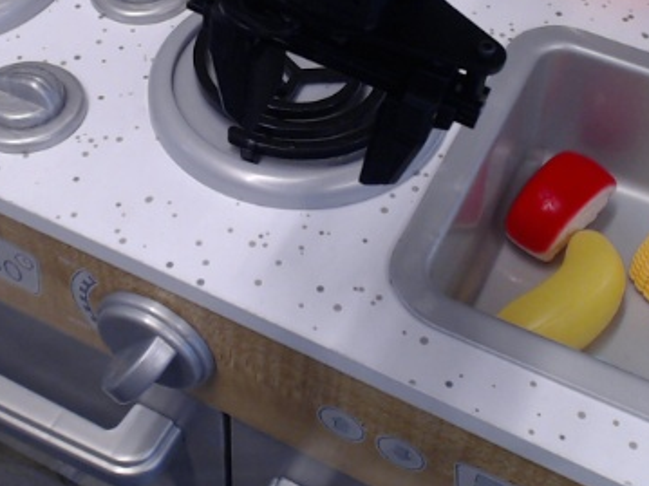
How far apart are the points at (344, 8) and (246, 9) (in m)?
0.042
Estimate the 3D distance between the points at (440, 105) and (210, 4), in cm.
7.8
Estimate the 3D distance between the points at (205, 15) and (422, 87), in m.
0.071
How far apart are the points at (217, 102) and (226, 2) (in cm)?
4.3
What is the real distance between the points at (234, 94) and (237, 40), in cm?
2.8
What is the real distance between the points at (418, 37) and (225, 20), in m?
0.061
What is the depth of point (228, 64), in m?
0.356
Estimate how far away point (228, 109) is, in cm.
37.5
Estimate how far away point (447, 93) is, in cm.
33.3
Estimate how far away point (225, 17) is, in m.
0.343
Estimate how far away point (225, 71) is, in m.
0.360
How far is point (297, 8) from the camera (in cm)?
32.7
